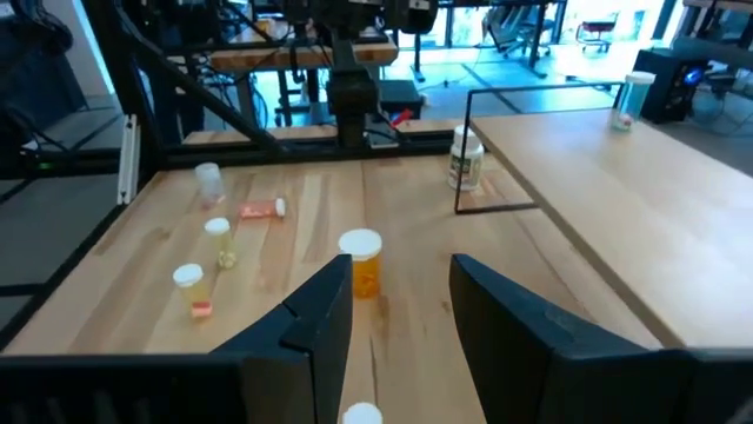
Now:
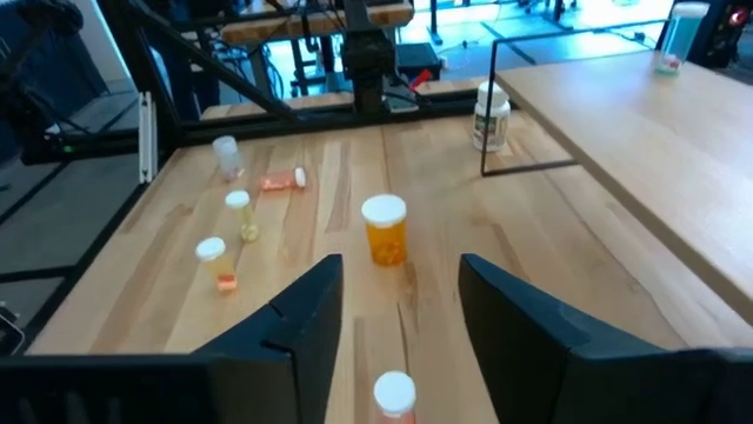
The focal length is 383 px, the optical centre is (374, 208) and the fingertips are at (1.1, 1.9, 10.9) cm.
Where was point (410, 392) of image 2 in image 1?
[377, 423]
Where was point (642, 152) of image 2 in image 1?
[597, 202]
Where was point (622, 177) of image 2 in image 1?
[577, 224]
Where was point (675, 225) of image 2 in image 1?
[623, 273]
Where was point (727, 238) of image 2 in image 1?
[667, 287]
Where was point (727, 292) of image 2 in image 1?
[664, 337]
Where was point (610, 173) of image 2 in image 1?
[566, 219]
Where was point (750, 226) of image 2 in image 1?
[686, 278]
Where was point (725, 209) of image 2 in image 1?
[666, 260]
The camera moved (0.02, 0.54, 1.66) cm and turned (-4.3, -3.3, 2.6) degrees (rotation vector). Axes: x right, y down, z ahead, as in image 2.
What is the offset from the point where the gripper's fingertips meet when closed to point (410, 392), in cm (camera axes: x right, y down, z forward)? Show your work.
In image 1: (377, 423)
Lens distortion: small
Corrected for the turn = (377, 423) rotated by (4.3, 3.3, -2.6) degrees = (407, 386)
Parallax in y = 386 - 392 = -6 px, too small to triangulate
Estimated depth ~ 23.3 cm
Right of the camera = (x - centre x) * depth / focal length = (410 - 374) * 23.3 / 383 = 2.2 cm
Down from the camera = (y - centre y) * depth / focal length = (392 - 208) * 23.3 / 383 = 11.2 cm
From the fingertips = (right, down, depth) - fingertips = (2.2, 11.2, 23.3) - (1.1, 1.9, 10.9) = (1.1, 9.3, 12.4) cm
Between the fingers? no
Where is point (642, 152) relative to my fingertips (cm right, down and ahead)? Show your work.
In image 1: (597, 202)
Lens distortion: small, but the point shifts too little to triangulate reliably
Estimated depth ~ 27.3 cm
Right of the camera ~ 19.4 cm
Down from the camera ~ -4.0 cm
From the fingertips = (right, down, depth) - fingertips = (19.4, -4.0, 27.3) - (1.1, 1.9, 10.9) = (18.3, -5.9, 16.4) cm
Between the fingers? no
